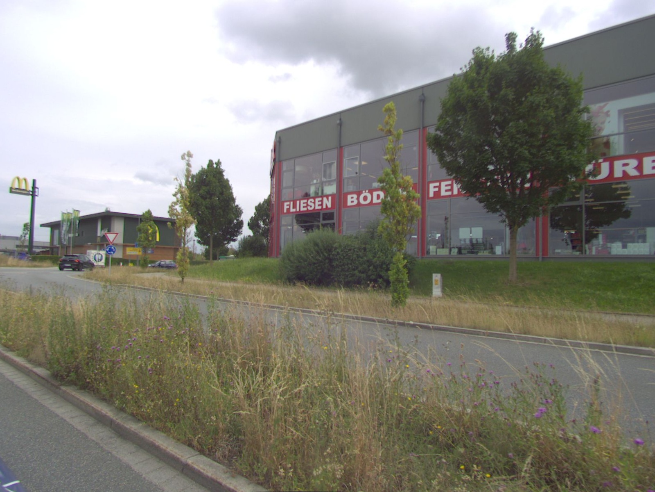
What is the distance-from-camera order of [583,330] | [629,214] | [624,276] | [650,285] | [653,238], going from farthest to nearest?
1. [629,214]
2. [653,238]
3. [624,276]
4. [650,285]
5. [583,330]

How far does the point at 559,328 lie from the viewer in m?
8.38

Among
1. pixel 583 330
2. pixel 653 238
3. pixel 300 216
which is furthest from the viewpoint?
pixel 300 216

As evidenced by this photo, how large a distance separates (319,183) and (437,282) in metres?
15.7

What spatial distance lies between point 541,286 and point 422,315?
7125mm

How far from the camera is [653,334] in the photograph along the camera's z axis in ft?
24.1

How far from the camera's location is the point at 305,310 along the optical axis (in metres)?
11.2

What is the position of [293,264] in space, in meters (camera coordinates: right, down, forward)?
(-1.75, 0.91, 20.54)

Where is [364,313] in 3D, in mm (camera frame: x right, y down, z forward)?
(960, 1724, 10918)

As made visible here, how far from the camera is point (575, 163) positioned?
46.6 ft

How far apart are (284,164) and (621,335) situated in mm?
30151

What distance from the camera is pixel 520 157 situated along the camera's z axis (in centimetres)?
1495

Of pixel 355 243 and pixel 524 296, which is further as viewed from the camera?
pixel 355 243

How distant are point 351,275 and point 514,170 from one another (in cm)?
779

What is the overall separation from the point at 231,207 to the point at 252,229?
19.8m

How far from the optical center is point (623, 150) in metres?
20.5

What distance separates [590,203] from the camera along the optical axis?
20315 mm

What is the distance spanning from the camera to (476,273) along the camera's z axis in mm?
18814

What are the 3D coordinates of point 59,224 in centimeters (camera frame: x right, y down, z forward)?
(-5122, -391, 7501)

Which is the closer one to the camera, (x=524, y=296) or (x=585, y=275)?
(x=524, y=296)

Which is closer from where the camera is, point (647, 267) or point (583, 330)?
point (583, 330)

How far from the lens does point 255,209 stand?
1951 inches

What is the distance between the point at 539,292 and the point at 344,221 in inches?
638
